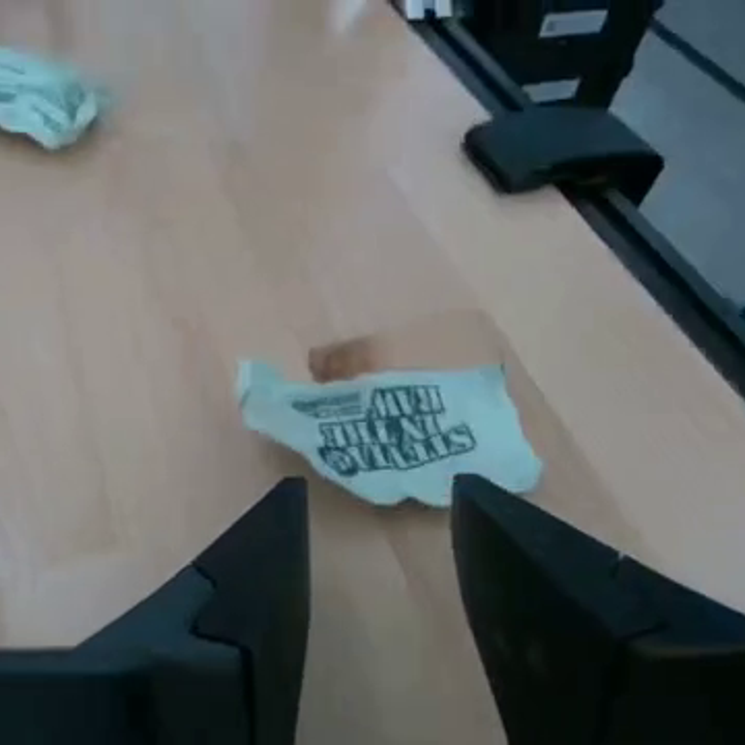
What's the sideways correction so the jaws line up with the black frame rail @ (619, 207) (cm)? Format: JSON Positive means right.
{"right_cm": 7.1}
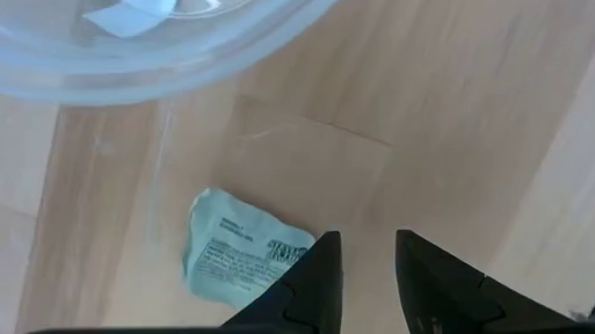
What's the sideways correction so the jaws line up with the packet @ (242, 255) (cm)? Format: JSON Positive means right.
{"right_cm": -3.7}
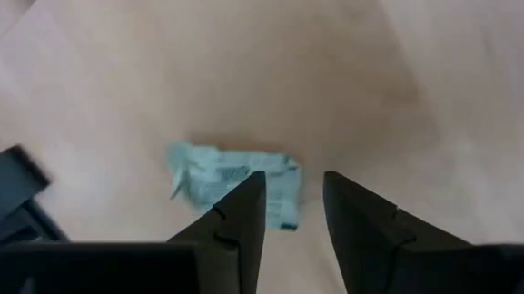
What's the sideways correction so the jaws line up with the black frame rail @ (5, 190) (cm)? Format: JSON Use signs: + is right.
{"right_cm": -14.5}
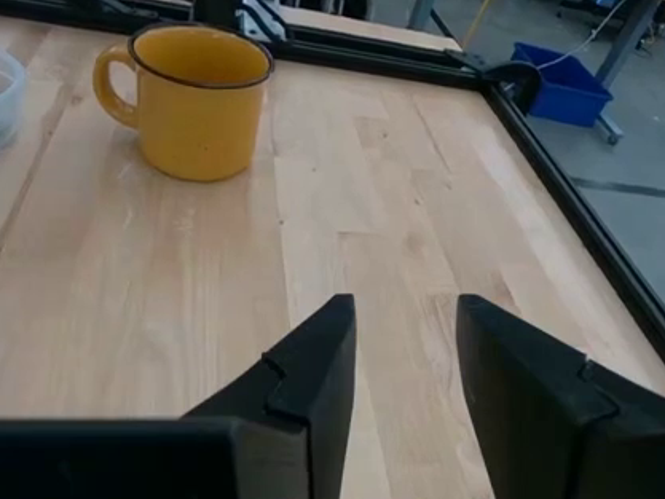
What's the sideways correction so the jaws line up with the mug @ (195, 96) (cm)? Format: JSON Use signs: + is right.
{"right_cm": -12.6}
